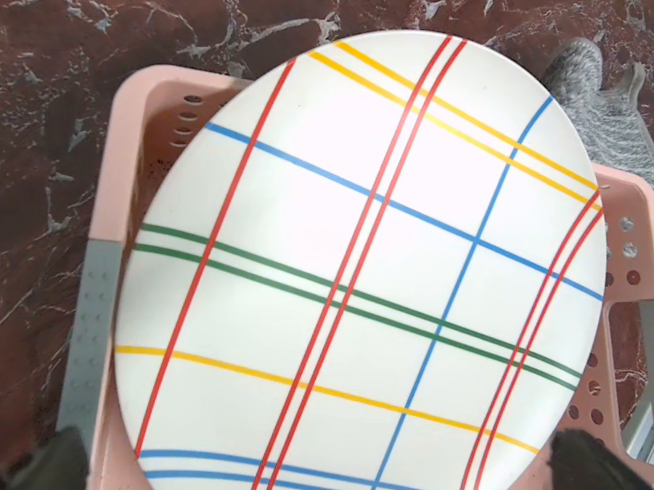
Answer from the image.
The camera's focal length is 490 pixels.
Could you work out the distance between the surface at (205, 102) and the surface at (248, 305)? In millimeters, please. A rough figure will do.
85 mm.

Need depth of the surface at (390, 125) from the camera. In millimeters, please. A rough figure will do.
218 mm.

Work out how far the surface at (385, 165) is from the camera's viewpoint. In millimeters, please. A rough figure will do.
223 mm.

